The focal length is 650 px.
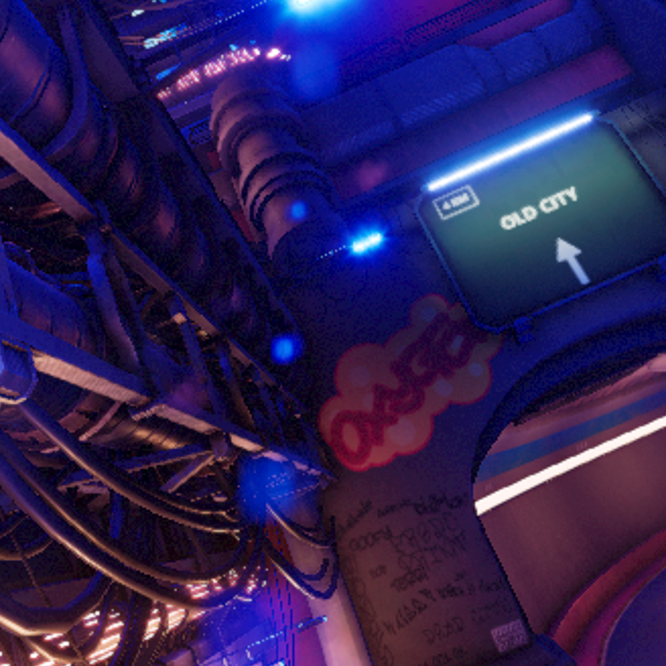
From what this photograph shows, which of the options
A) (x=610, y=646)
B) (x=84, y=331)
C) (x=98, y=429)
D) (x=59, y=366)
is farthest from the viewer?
(x=610, y=646)

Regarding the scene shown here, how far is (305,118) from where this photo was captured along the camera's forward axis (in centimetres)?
2707

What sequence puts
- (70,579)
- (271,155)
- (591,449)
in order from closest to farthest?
1. (70,579)
2. (271,155)
3. (591,449)

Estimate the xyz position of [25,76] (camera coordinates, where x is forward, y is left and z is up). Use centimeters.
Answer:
(568, 288, 240)

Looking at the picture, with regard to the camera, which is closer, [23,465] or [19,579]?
[23,465]

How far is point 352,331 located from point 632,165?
11.2 m

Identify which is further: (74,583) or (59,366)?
(74,583)

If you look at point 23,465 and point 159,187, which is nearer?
point 23,465

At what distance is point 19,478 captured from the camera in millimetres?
4653

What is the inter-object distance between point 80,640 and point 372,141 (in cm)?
2167

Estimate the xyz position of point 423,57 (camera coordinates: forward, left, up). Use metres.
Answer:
(27.55, -3.87, 12.07)

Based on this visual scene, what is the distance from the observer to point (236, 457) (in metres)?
11.4

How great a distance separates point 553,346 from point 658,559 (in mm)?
35352

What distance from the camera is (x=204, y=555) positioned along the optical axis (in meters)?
11.8

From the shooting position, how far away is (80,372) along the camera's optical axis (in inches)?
199

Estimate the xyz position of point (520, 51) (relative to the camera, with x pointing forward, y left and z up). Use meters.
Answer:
(26.63, -7.77, 11.83)

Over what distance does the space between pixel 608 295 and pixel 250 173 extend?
12.6m

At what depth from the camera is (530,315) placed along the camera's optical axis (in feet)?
70.8

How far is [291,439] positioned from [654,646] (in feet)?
83.2

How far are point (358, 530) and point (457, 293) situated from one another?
327 inches

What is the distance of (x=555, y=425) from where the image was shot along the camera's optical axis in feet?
153

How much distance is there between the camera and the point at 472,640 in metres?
20.2

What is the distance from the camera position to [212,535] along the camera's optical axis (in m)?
22.8
